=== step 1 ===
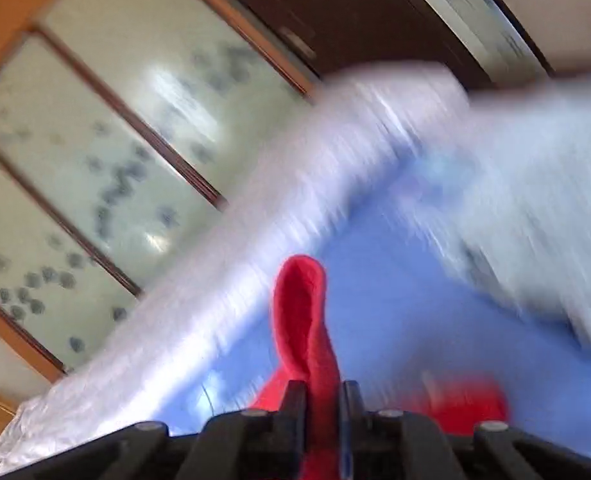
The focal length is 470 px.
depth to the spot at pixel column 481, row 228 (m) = 0.39
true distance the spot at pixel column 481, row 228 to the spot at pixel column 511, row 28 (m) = 1.87
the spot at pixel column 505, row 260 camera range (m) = 0.36
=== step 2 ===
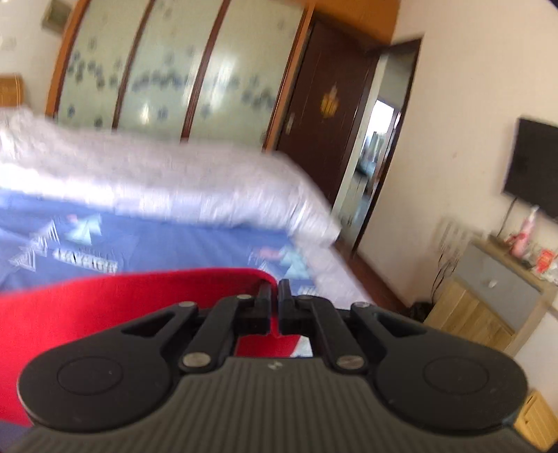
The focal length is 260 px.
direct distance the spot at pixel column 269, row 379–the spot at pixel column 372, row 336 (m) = 0.03
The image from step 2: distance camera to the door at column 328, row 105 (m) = 2.08
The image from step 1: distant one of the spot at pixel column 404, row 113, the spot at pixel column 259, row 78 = spot at pixel column 259, row 78
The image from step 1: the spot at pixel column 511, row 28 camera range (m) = 1.82
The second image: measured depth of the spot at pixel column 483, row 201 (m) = 1.02
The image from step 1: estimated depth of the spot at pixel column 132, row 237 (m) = 2.32
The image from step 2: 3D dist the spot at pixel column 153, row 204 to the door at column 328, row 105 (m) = 1.89
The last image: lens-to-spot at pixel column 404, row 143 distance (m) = 1.65
